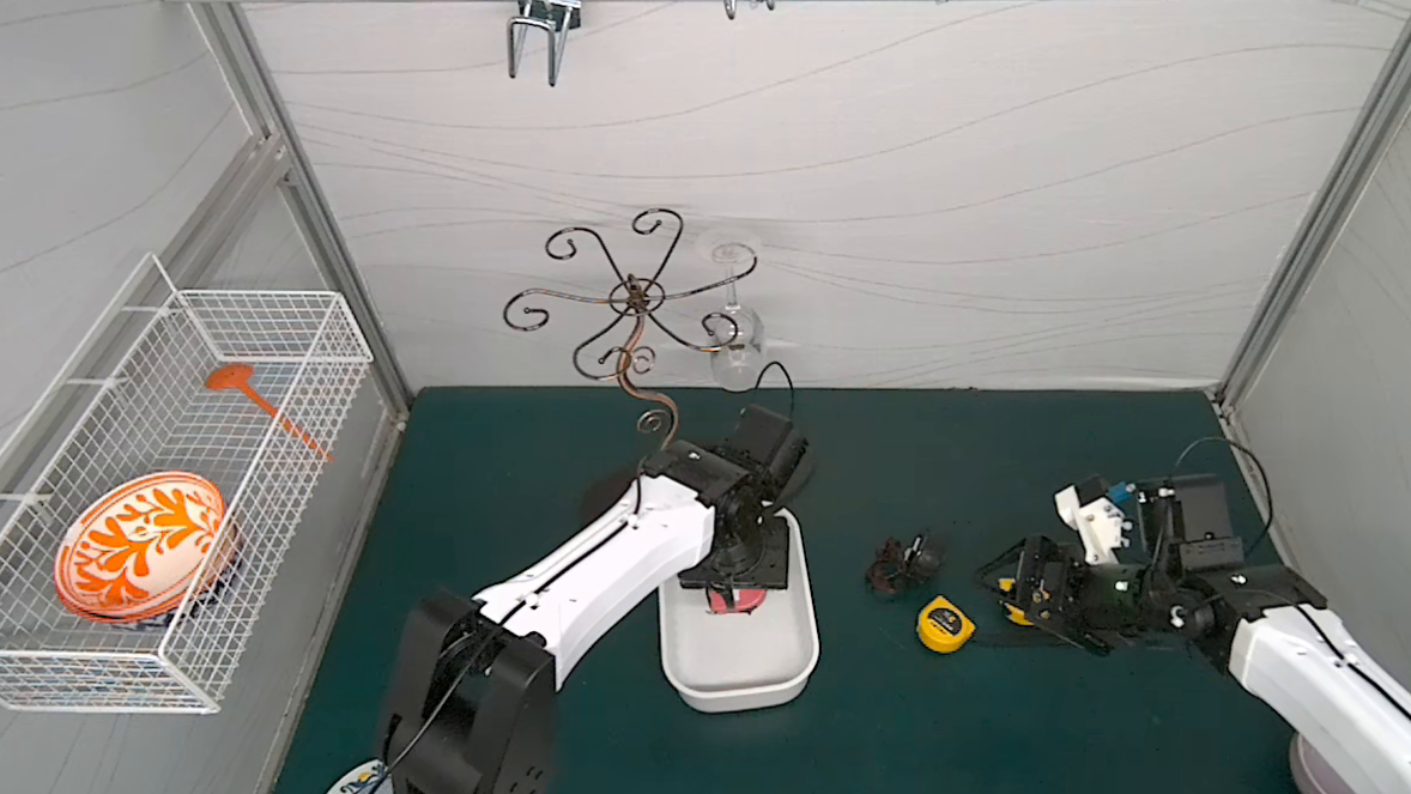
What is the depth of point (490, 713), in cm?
48.3
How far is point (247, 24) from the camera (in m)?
0.87
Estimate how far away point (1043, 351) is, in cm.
121.7
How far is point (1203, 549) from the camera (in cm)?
66.8
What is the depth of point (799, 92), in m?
0.93
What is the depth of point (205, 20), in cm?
83.8
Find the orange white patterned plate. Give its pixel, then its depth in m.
(128, 540), 0.645 m
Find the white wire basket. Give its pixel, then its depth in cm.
(127, 556), 64.3 cm
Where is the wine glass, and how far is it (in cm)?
(738, 341), 97.1 cm
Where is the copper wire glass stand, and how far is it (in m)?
(641, 302), 0.883 m
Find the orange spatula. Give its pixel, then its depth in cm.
(235, 376), 79.3 cm
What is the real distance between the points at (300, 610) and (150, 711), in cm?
45.0
